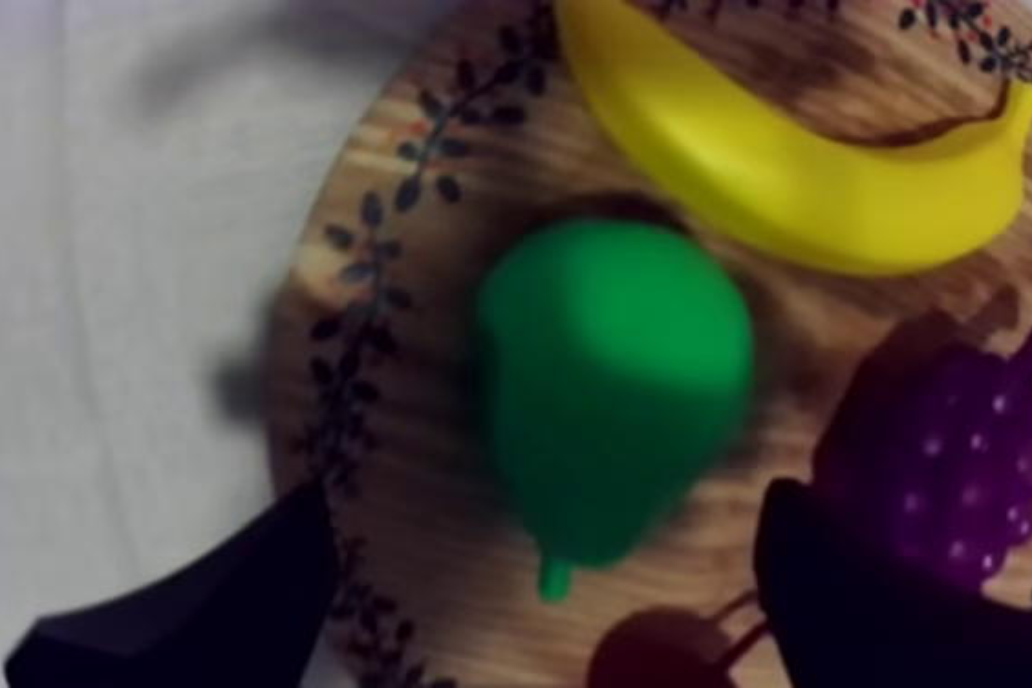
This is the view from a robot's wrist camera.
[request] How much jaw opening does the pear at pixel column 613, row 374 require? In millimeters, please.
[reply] For the pear at pixel column 613, row 374, the width is 60 millimeters.
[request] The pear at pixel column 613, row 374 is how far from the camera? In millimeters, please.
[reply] In this image, the depth of the pear at pixel column 613, row 374 is roughly 138 millimeters.
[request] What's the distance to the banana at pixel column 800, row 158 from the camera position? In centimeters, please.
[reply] From the lens, the banana at pixel column 800, row 158 is about 14.5 centimeters away.
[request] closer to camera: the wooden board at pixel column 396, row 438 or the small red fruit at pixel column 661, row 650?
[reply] Between the wooden board at pixel column 396, row 438 and the small red fruit at pixel column 661, row 650, the one closer to the camera is the wooden board.
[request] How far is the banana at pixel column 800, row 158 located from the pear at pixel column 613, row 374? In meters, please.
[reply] The distance separating the banana at pixel column 800, row 158 and the pear at pixel column 613, row 374 is roughly 0.063 meters.
